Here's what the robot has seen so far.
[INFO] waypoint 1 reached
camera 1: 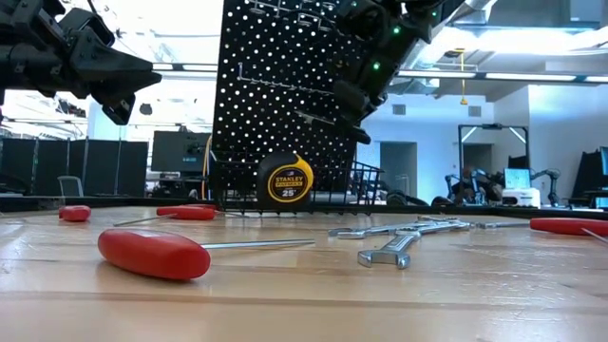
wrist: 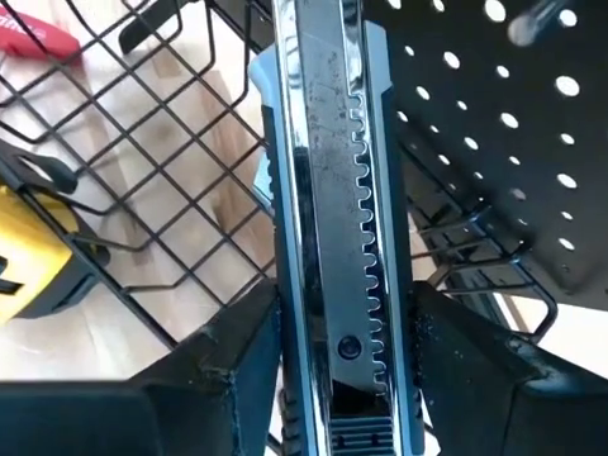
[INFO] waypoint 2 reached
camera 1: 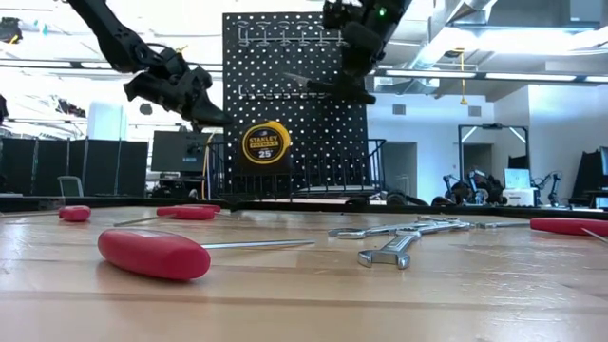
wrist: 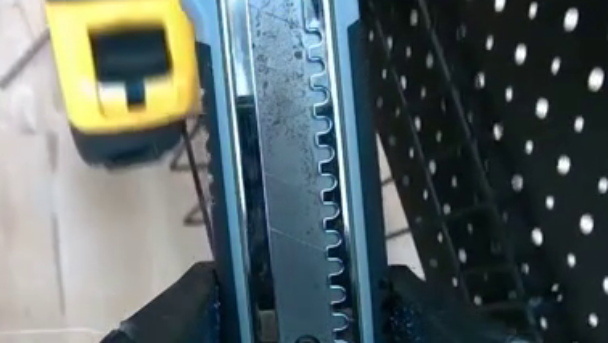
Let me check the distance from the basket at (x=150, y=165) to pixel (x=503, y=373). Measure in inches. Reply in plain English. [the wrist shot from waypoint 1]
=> ~9.8 inches
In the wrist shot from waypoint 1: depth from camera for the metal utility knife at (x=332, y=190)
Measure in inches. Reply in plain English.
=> It's 3.7 inches away.
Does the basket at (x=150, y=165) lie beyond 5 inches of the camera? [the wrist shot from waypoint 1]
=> yep
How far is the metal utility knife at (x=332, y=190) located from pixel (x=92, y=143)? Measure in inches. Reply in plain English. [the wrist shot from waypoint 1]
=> 8.7 inches
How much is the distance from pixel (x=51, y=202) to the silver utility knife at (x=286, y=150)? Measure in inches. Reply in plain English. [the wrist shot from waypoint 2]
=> ~9.0 inches
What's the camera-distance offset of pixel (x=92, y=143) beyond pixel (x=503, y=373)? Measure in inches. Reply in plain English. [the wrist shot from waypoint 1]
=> Pixel (x=92, y=143) is 7.7 inches farther back.
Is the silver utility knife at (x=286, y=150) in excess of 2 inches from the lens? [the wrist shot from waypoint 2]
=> yep
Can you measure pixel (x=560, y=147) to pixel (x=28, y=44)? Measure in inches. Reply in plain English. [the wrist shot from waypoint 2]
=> About 11.1 inches apart.
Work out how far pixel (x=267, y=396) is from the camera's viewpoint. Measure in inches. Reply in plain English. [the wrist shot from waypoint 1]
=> Depth: 3.5 inches.
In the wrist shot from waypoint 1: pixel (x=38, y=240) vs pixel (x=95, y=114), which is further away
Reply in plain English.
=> Probably pixel (x=95, y=114).
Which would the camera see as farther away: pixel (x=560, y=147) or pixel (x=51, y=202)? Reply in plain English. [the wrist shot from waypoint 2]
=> The farther one is pixel (x=51, y=202).
